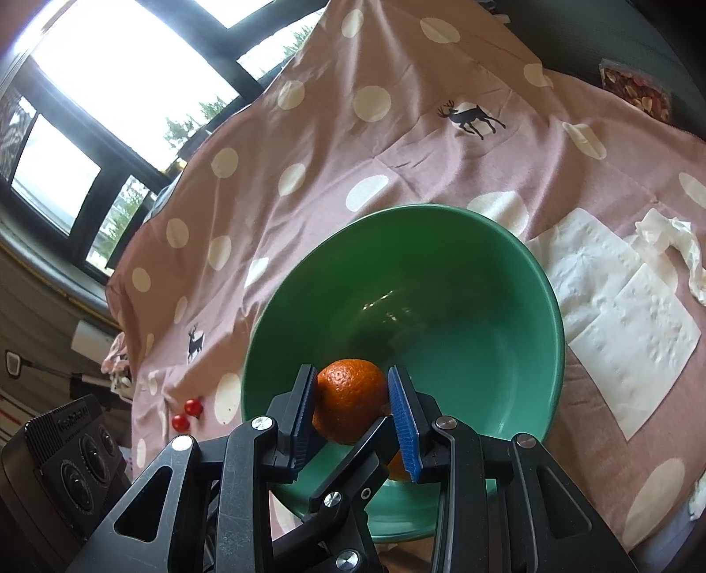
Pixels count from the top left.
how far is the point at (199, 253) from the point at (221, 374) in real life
About 12.5 inches

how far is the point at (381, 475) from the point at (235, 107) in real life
About 51.8 inches

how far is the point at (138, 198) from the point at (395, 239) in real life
About 53.7 inches

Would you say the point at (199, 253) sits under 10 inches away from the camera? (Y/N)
N

